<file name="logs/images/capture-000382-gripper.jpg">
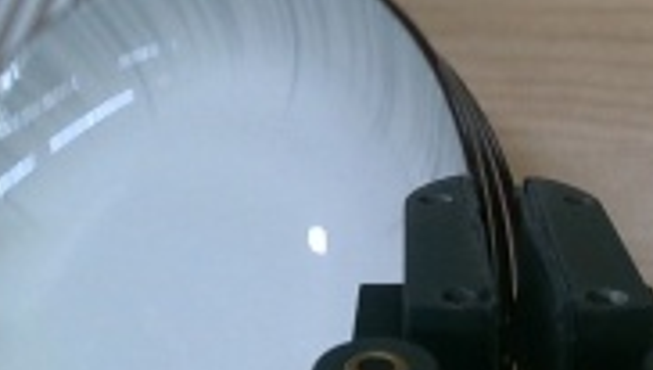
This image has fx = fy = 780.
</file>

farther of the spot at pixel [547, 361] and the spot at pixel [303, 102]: spot at pixel [303, 102]
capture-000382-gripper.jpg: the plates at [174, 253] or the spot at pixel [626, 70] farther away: plates at [174, 253]
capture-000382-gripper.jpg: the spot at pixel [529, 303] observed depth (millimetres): 85
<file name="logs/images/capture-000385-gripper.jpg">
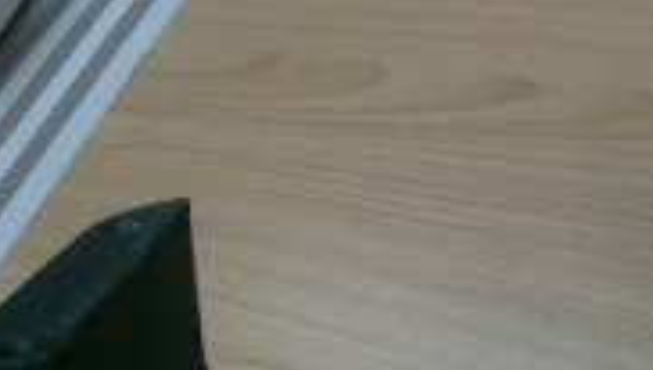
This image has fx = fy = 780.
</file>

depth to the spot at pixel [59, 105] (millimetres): 298
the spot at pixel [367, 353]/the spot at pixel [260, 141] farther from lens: spot at pixel [260, 141]
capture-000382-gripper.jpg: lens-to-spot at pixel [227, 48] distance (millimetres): 191
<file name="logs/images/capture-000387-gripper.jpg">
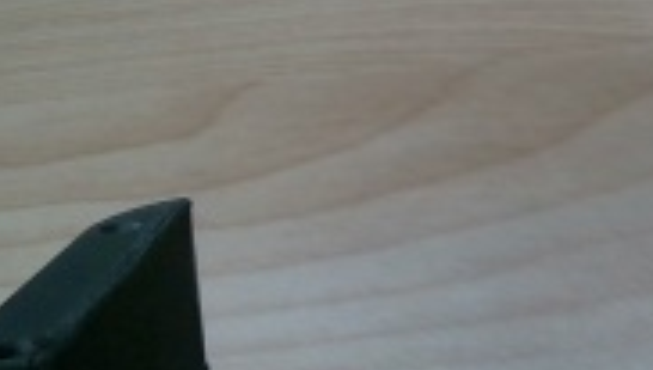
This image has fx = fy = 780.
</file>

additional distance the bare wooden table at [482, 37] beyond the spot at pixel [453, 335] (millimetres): 29
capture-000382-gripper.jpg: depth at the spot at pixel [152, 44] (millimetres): 200
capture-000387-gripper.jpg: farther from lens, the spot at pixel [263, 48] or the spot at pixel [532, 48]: spot at pixel [263, 48]
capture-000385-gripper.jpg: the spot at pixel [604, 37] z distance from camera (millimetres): 214
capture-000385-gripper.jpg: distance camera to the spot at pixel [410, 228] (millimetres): 203
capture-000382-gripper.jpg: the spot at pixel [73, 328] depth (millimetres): 205
